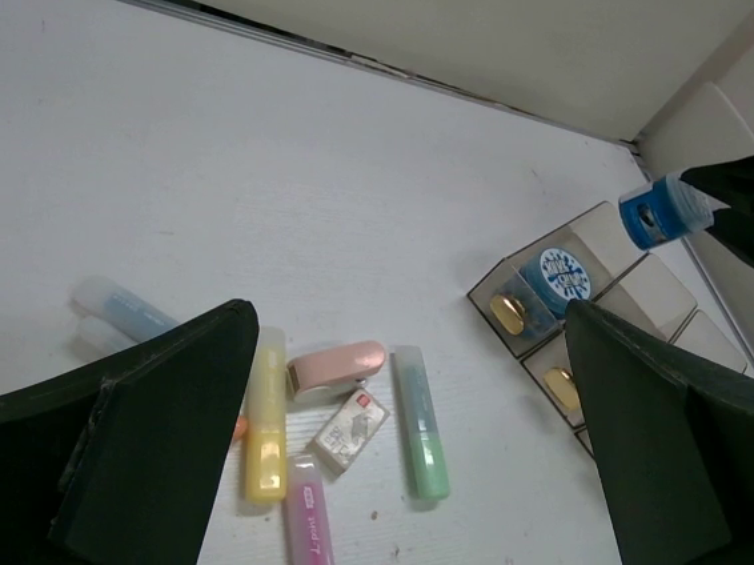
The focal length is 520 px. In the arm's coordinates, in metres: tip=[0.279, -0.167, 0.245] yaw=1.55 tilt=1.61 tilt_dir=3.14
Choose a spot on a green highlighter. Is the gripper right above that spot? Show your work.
Green highlighter: pixel (409, 371)
Spot straight below the gripper: (235, 515)
Gap right in the image ≈ 0.106 m
Gap up in the image ≈ 0.116 m
Image right, in the arm's axes = (cos(yaw), sin(yaw)) = (cos(1.55), sin(1.55)) = (0.021, 1.000)
Image up, in the arm's axes = (-sin(yaw), cos(yaw)) = (-1.000, 0.021)
Move = gap right × image right + gap up × image up = 0.106 × (0.021, 1.000) + 0.116 × (-1.000, 0.021) = (-0.114, 0.108) m
Target = tip + move = (0.279, -0.167) + (-0.114, 0.108) = (0.165, -0.059) m
Distance to move = √((-0.114)² + 0.108²) = 0.157 m
Lined up (within 0.02 m)? 0.157 ≥ 0.02, so no
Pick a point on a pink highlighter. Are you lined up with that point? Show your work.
Pink highlighter: pixel (309, 537)
Spot straight below the gripper: (235, 515)
Gap right in the image ≈ 0.042 m
Gap up in the image ≈ -0.010 m
Image right, in the arm's axes = (cos(yaw), sin(yaw)) = (cos(1.55), sin(1.55)) = (0.021, 1.000)
Image up, in the arm's axes = (-sin(yaw), cos(yaw)) = (-1.000, 0.021)
Move = gap right × image right + gap up × image up = 0.042 × (0.021, 1.000) + (-0.010) × (-1.000, 0.021) = (0.011, 0.042) m
Target = tip + move = (0.279, -0.167) + (0.011, 0.042) = (0.290, -0.125) m
Distance to move = √(0.011² + 0.042²) = 0.043 m
Lined up (within 0.02 m)? 0.043 ≥ 0.02, so no
